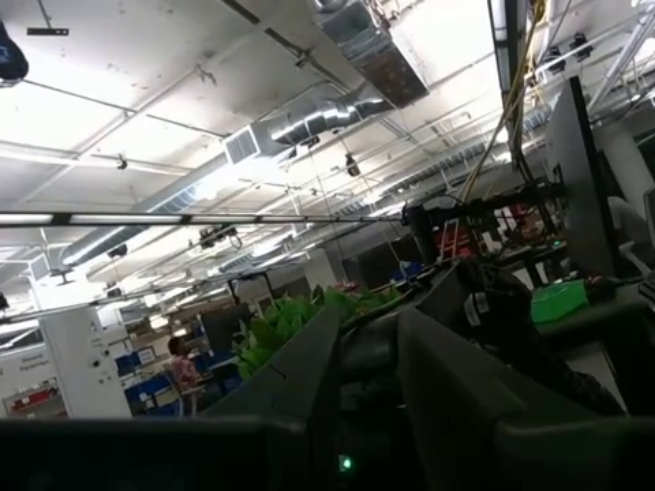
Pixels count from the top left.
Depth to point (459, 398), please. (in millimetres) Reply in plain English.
About 66 millimetres from the camera.

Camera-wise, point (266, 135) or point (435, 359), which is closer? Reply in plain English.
Point (435, 359) is closer to the camera.

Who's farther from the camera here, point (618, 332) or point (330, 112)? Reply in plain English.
Looks like point (330, 112).

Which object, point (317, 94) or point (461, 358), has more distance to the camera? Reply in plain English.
Point (317, 94), it's more distant.

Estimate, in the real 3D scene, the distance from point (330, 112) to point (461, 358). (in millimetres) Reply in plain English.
They're about 2744 millimetres apart.

